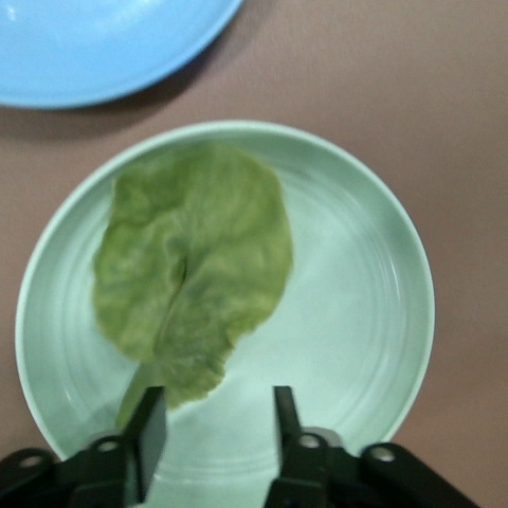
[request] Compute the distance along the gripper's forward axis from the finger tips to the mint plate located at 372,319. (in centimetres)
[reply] 6cm
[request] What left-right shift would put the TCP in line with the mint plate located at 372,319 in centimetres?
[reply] Right: 8cm
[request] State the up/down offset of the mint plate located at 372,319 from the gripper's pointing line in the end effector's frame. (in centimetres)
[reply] Up: 2cm
